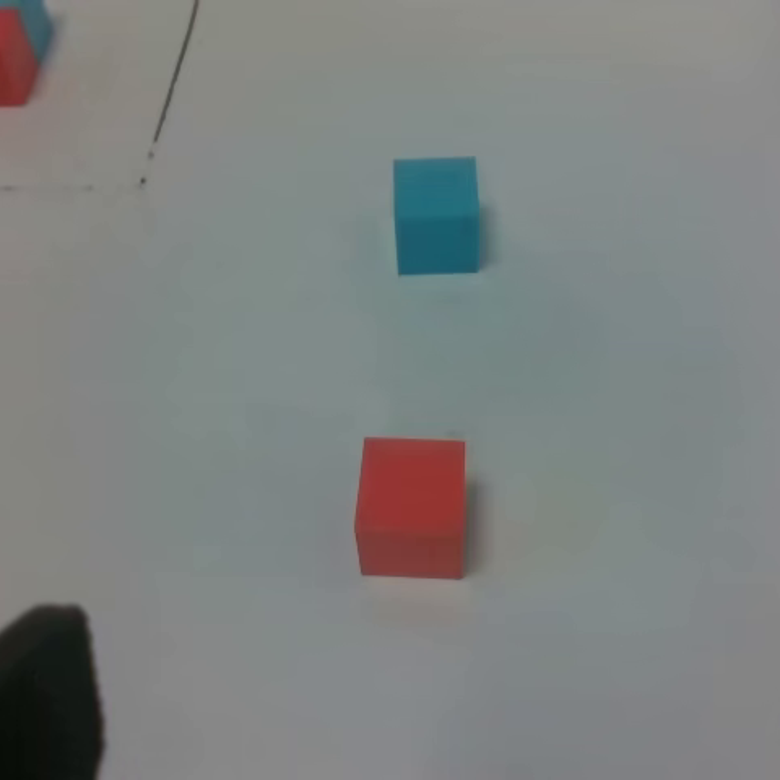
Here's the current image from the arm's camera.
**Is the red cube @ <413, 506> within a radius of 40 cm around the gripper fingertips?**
yes

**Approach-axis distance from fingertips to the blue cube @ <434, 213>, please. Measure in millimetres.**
342 mm

